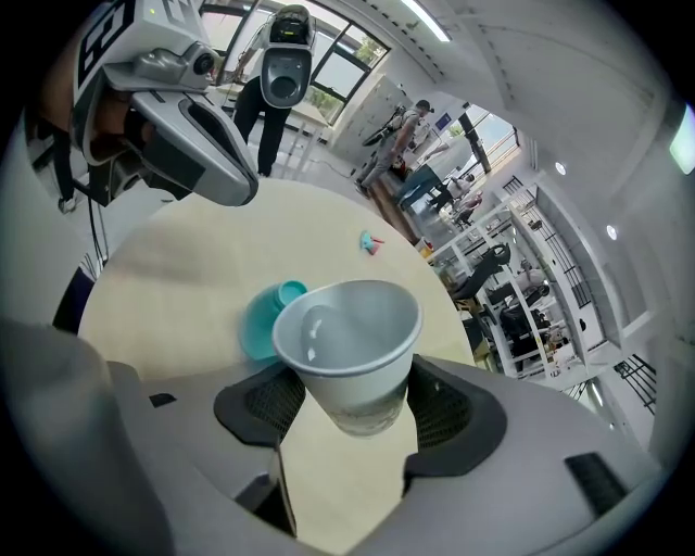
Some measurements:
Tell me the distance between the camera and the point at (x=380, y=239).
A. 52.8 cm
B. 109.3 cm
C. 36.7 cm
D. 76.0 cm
A
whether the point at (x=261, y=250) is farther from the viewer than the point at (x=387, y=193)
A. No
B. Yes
A
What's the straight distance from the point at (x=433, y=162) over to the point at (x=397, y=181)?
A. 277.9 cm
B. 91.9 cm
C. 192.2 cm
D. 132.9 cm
C
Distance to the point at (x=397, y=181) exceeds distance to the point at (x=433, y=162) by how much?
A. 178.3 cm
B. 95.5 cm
A
